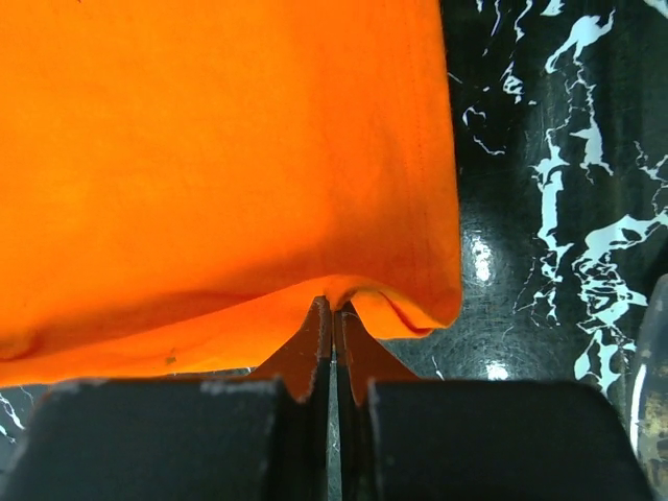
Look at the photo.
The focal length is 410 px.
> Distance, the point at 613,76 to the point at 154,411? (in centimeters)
17.3 cm
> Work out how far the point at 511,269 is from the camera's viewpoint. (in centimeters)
18.3 cm
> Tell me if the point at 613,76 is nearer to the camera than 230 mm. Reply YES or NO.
YES
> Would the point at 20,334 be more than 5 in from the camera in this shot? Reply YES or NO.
YES
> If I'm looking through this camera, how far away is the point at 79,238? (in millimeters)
234 mm
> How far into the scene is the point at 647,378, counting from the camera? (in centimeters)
18.8 cm
